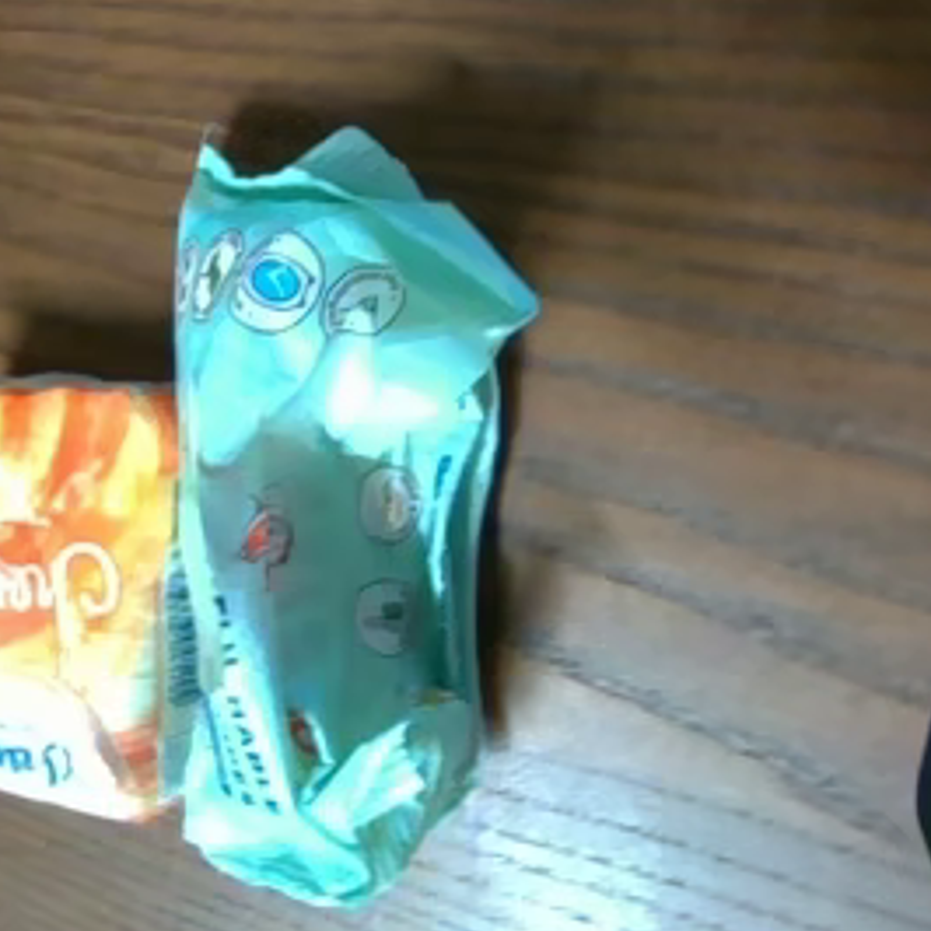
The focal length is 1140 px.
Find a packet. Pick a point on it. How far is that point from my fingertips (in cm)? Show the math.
Where the fingertips would meet: pixel (312, 821), depth ~ 9.5 cm
Packet: pixel (351, 302), depth ~ 14.5 cm
Forward = object depth - fingertip depth = 14.5 - 9.5 = 5.0 cm
Right of the fingertips ~ 0.5 cm
Down from the fingertips ~ -4.8 cm
Distance = sqrt(forward**2 + right**2 + down**2) = sqrt(5.0**2 + 0.5**2 + (-4.8)**2) = 6.9 cm
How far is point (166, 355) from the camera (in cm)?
20.9
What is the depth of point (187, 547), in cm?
16.0
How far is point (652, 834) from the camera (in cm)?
17.6
